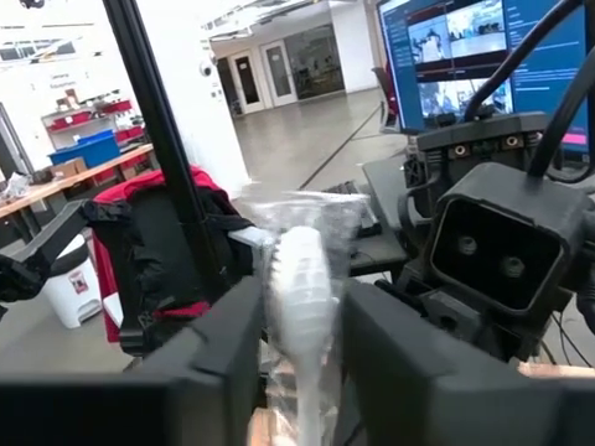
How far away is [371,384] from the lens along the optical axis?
0.084m

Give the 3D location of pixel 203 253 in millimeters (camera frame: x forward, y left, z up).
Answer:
(628, 149, -48)

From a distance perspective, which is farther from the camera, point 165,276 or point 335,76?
point 335,76

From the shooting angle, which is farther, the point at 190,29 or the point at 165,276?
the point at 190,29

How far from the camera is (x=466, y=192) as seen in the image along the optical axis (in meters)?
0.164

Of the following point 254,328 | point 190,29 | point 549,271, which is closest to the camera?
point 254,328

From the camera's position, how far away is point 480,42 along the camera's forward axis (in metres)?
0.924

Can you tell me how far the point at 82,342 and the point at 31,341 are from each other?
20.98 inches

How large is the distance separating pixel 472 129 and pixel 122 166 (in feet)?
13.951

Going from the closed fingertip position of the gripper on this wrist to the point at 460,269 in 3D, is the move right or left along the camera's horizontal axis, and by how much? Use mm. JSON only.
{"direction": "right", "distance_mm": 67}

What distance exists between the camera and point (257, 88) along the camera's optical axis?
607.6 cm

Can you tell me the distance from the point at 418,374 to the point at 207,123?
4.571 m

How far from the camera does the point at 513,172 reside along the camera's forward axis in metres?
0.171

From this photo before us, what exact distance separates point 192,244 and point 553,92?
72.4 cm

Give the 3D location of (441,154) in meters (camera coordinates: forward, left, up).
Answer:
(0.233, -0.080, 0.039)

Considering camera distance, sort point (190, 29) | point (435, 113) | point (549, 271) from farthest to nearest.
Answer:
1. point (190, 29)
2. point (435, 113)
3. point (549, 271)

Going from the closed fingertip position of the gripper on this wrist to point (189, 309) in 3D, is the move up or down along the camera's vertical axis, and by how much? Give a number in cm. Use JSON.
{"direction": "down", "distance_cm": 34.1}

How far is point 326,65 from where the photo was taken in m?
6.133

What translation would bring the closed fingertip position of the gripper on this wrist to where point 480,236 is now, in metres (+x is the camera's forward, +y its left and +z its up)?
(0.056, -0.071, 0.014)

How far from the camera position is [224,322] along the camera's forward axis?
2.98 inches

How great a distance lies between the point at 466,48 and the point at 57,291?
2940mm

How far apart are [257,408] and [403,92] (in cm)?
103.0

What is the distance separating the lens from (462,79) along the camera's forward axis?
102.5 cm

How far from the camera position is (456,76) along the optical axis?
103.8 centimetres

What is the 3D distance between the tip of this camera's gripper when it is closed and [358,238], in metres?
1.040

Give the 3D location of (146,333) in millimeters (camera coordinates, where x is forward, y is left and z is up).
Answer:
(806, 313, -230)
